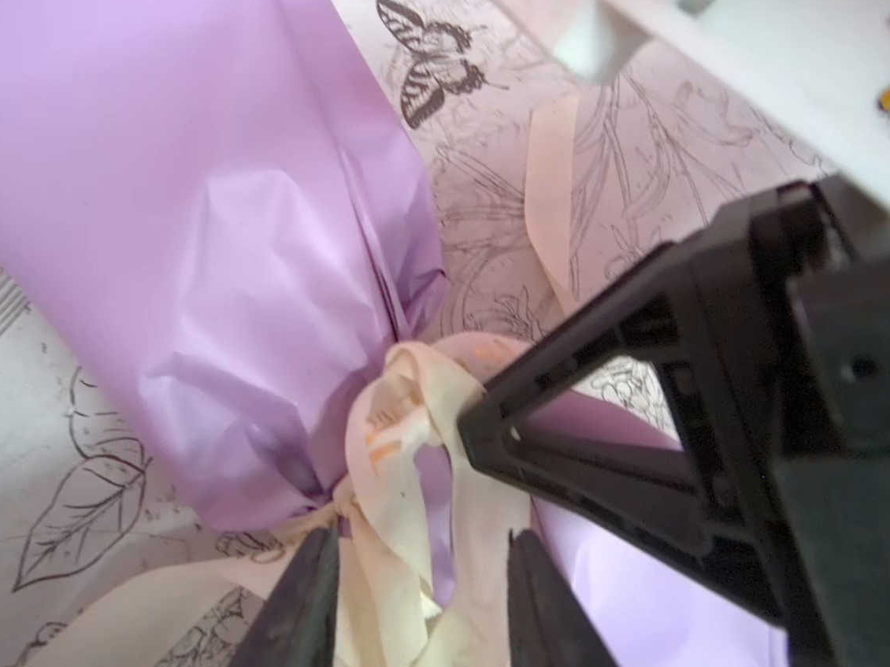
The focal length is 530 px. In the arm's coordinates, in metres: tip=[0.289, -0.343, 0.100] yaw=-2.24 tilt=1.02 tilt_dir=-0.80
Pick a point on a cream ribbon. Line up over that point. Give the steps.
Cream ribbon: pixel (421, 660)
Going straight down, the gripper lands at: (373, 575)
Gap right in the picture ≈ 0.014 m
Gap up in the picture ≈ -0.017 m
Picture right, in the arm's axes = (cos(yaw), sin(yaw)) = (cos(-2.24), sin(-2.24)) = (-0.620, -0.784)
Picture up, in the arm's axes = (-sin(yaw), cos(yaw)) = (0.784, -0.620)
Move = gap right · picture right + gap up · picture up = 0.014 · (-0.620, -0.784) + (-0.017) · (0.784, -0.620) = (-0.022, 0.000) m
New position = tip + move = (0.289, -0.343) + (-0.022, 0.000) = (0.267, -0.343) m
Distance to move = √((-0.022)² + 0.000²) = 0.022 m
Lined up to begin with (within 0.02 m)? 0.022 ≥ 0.02, so no
